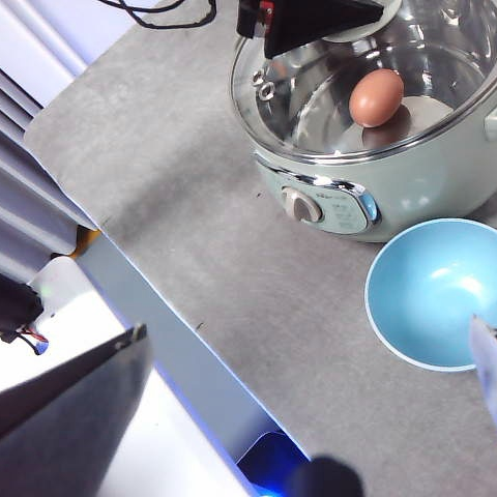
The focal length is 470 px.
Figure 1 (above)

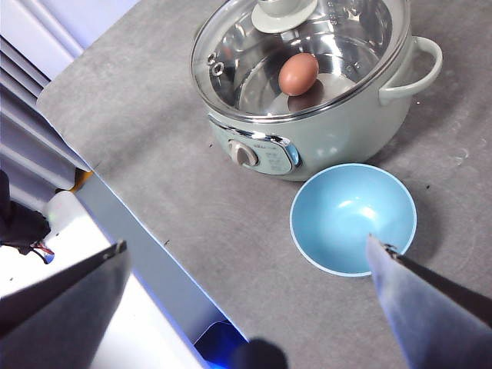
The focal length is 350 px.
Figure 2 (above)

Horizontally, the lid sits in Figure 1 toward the right.
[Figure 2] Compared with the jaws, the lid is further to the right in the image.
